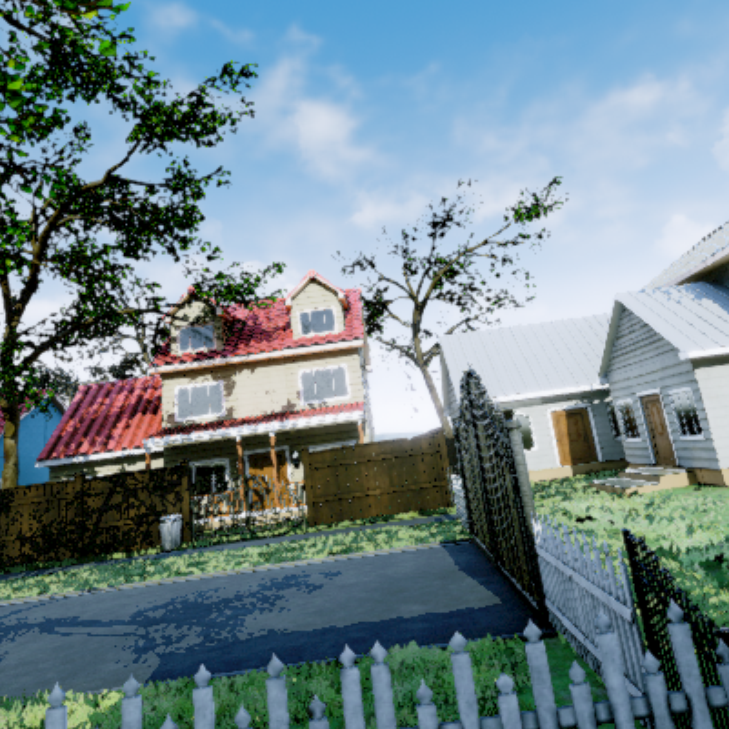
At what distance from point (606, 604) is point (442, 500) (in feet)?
46.3

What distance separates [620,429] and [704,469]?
5.17 metres

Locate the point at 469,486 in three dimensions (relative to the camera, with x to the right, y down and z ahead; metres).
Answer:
(2.33, 2.61, 13.23)

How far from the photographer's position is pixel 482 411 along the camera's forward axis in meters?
9.69

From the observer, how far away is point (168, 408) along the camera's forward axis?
2367cm

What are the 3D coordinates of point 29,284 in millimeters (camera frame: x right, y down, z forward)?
(-12196, -3003, 21223)

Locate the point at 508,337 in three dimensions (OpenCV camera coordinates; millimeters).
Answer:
(6494, -1333, 26222)

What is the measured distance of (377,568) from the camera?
12.3 meters

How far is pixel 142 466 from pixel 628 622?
22681 millimetres

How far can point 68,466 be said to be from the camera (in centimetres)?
2448

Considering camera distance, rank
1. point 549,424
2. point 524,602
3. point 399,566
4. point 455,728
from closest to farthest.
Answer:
point 455,728 < point 524,602 < point 399,566 < point 549,424

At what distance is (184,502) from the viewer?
19174 millimetres

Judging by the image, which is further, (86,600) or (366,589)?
(86,600)

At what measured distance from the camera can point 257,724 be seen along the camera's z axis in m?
5.65

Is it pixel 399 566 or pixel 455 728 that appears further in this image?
pixel 399 566

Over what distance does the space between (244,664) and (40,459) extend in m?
20.2

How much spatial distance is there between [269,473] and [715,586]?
17.8 m

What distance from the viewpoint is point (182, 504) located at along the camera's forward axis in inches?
755

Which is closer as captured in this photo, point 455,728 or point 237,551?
point 455,728

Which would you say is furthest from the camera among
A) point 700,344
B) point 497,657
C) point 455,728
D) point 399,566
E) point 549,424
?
point 549,424

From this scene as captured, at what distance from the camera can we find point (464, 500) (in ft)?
46.2

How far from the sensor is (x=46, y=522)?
63.6ft

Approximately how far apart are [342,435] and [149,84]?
14.0 meters
